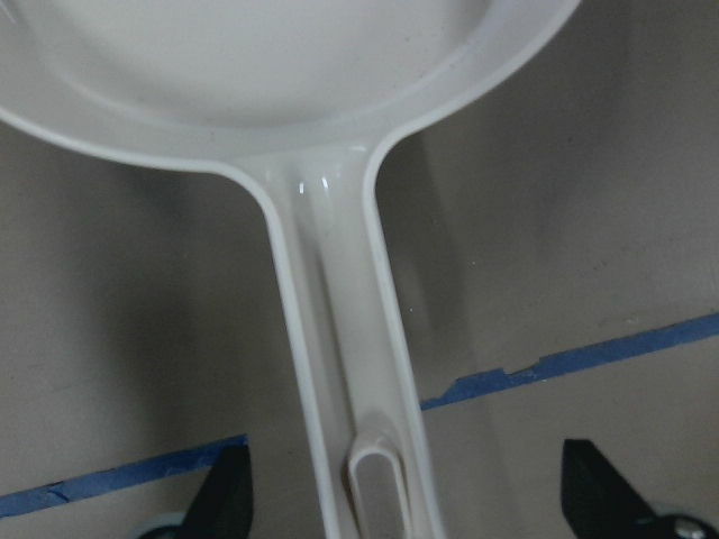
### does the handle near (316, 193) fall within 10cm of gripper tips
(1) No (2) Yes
(2)

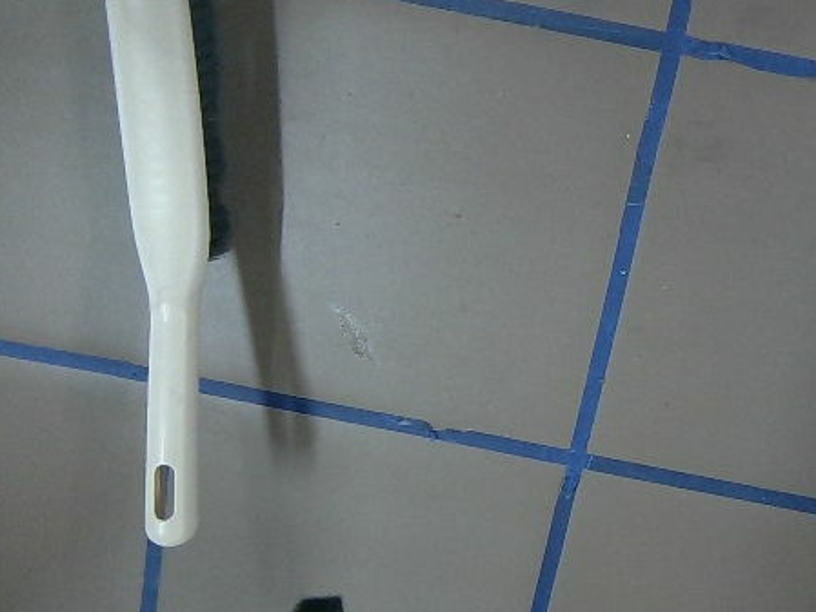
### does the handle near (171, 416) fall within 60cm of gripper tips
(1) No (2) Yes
(2)

